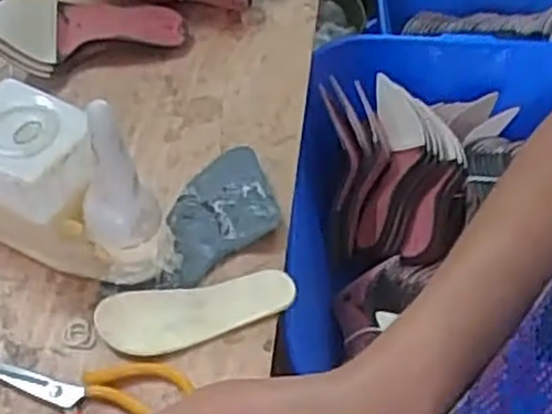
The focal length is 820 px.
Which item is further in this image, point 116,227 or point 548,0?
point 548,0

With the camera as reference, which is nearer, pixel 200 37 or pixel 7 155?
pixel 7 155

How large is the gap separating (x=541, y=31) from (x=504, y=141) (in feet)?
2.358

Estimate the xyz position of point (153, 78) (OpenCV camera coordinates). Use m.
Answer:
(-0.145, -0.153, 0.985)

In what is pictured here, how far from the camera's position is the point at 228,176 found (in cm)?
84.9

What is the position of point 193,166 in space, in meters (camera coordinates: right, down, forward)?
(-0.090, -0.044, 0.903)

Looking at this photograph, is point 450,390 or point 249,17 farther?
point 249,17

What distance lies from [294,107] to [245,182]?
0.498ft

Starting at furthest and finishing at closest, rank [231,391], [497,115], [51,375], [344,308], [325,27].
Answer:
1. [325,27]
2. [497,115]
3. [344,308]
4. [51,375]
5. [231,391]

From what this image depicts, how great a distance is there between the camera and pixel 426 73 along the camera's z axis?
1175 millimetres

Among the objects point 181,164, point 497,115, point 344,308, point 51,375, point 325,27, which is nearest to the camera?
point 51,375

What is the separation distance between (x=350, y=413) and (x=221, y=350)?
468 mm

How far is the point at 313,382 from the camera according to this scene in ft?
1.049

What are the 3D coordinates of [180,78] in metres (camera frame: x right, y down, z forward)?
(-0.112, -0.153, 0.985)

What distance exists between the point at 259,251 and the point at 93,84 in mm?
304

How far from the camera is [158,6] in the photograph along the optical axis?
1022 millimetres

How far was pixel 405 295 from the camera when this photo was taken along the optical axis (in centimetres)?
101.0

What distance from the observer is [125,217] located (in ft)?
2.501

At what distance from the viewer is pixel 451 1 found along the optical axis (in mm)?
1809

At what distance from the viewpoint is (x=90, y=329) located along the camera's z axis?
774 millimetres

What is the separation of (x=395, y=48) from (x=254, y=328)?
1.827 ft

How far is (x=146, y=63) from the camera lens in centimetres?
99.2

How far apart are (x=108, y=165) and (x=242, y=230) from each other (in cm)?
16.3
